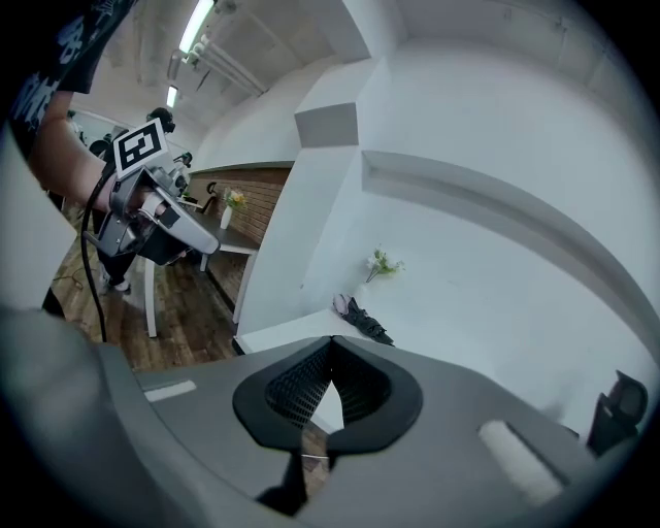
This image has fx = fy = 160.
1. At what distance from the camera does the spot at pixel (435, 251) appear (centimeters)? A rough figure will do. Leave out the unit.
62
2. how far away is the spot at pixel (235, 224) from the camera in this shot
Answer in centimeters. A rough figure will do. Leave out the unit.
153
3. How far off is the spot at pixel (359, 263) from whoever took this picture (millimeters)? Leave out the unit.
789
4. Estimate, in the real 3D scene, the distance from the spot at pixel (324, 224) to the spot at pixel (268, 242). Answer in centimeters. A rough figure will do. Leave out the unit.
39
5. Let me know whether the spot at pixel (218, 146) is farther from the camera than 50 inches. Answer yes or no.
yes
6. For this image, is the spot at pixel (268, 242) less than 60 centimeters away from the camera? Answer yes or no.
no
